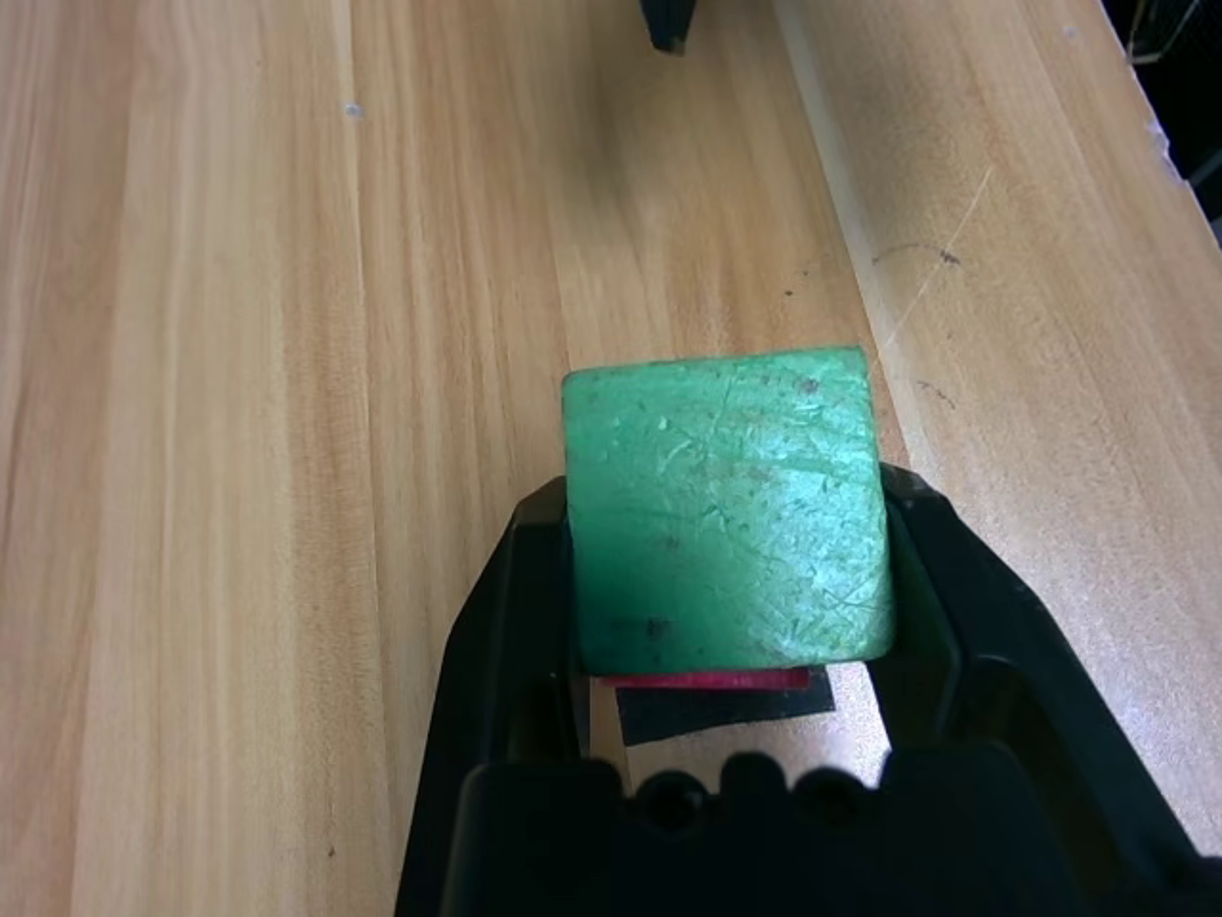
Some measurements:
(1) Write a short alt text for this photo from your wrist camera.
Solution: A black gripper holds a scuffed green block above a wooden surface.
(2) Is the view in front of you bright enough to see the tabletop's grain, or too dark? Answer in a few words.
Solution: Bright enough; the grain is visible.
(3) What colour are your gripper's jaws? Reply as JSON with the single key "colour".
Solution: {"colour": "black"}
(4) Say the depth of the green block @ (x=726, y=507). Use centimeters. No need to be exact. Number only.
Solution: 10
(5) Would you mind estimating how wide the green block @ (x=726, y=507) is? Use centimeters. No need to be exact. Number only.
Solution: 4
